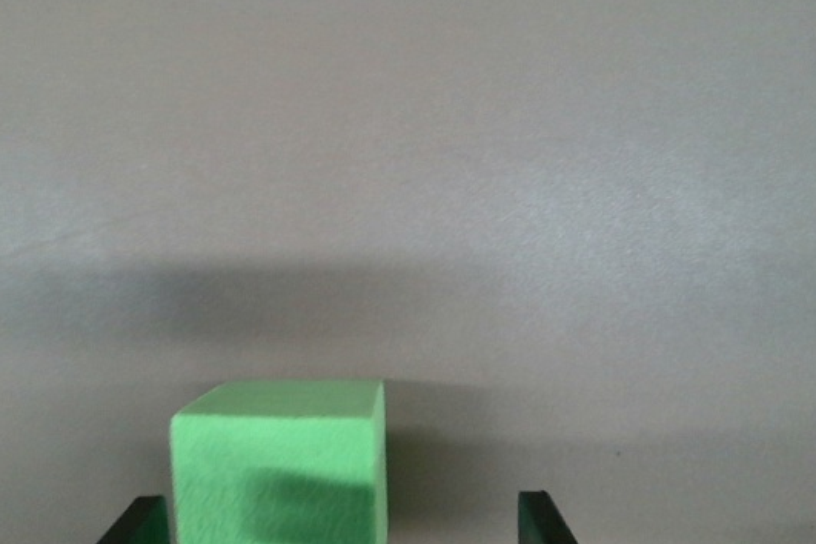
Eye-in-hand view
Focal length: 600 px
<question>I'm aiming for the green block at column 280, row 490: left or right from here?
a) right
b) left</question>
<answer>b)</answer>
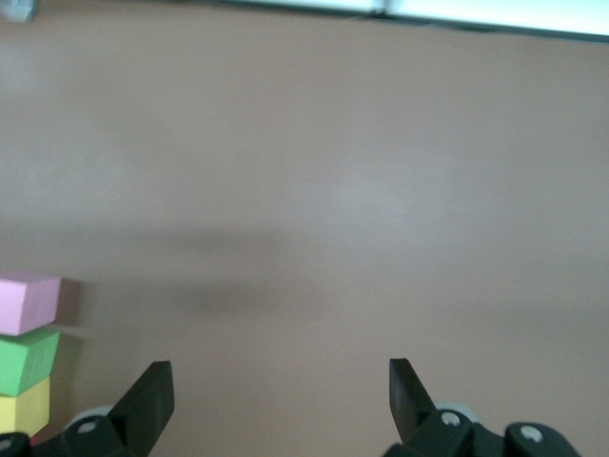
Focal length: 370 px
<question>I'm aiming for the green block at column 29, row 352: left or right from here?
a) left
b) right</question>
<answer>a)</answer>
